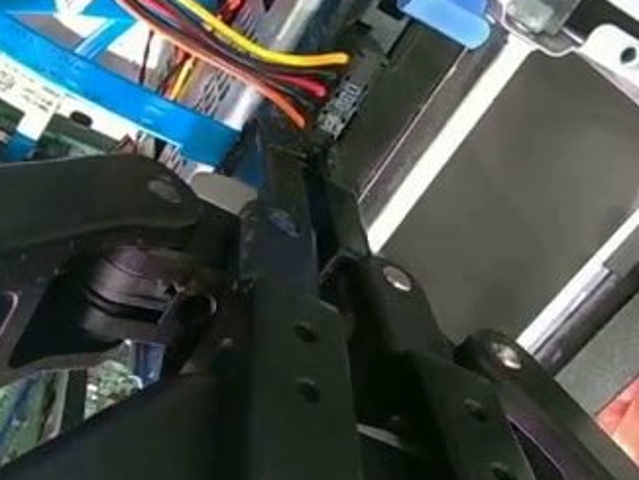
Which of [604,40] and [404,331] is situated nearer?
[404,331]

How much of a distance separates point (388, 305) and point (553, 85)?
0.141 metres

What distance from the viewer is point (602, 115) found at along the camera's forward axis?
0.203 meters

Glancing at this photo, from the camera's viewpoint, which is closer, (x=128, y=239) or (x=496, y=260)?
(x=128, y=239)

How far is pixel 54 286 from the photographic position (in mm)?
104

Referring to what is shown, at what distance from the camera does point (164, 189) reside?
0.111 m

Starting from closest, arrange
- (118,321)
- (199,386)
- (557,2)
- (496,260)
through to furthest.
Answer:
(199,386) < (118,321) < (557,2) < (496,260)

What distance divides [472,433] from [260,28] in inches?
4.46

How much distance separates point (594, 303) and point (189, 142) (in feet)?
0.306

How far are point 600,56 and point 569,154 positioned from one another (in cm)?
6.0

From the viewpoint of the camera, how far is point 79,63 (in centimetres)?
15.9

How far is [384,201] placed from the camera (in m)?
0.170

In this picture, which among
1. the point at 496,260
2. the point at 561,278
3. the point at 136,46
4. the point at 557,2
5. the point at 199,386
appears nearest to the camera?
the point at 199,386

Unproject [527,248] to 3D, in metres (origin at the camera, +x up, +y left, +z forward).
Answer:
(-0.002, -0.054, 0.210)

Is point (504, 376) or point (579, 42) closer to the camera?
point (504, 376)

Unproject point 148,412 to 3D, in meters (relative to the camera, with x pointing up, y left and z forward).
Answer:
(-0.017, 0.017, 0.077)

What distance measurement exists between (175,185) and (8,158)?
6.15 inches

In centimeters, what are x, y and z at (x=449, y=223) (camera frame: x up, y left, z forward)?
(0.6, -4.2, 26.0)

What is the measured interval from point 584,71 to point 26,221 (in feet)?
0.581

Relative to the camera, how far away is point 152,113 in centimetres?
16.5

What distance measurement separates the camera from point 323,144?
0.160 m

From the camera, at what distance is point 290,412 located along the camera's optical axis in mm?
77

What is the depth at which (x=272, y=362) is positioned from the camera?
3.22 inches
